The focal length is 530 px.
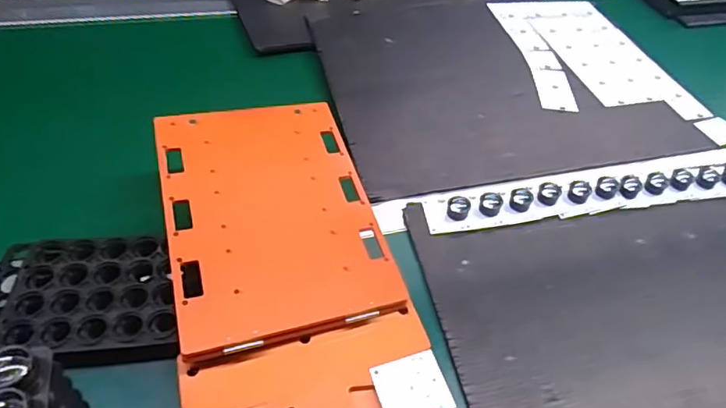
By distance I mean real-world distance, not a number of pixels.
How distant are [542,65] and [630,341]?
0.411 meters

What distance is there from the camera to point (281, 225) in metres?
0.427

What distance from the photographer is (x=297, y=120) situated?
50.9 cm

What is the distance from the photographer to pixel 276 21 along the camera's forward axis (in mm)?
724

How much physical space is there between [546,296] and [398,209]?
0.158 meters

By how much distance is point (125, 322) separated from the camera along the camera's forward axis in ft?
1.332

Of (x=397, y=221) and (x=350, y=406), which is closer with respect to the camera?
(x=350, y=406)

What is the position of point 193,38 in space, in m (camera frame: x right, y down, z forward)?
(-0.231, -0.228, 0.733)

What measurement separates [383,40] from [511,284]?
1.317ft

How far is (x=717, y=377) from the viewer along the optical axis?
0.402 meters

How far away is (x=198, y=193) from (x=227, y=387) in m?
0.156

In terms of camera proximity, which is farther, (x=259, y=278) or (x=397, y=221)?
(x=397, y=221)

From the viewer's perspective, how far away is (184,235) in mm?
411

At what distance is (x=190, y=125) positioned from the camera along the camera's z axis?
48.6cm

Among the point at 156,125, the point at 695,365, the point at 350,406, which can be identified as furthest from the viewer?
the point at 156,125

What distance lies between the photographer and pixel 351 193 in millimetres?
460

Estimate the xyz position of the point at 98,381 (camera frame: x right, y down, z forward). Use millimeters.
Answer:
(-186, 124, 396)

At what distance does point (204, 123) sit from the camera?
490mm

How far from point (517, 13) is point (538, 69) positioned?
14.6cm

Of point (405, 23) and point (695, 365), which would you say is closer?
point (695, 365)

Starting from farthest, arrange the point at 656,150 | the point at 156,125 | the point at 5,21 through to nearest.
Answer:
1. the point at 5,21
2. the point at 656,150
3. the point at 156,125

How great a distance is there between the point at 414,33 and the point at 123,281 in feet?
1.646

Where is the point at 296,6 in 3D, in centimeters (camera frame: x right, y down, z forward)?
(-9.6, -28.6, 75.9)
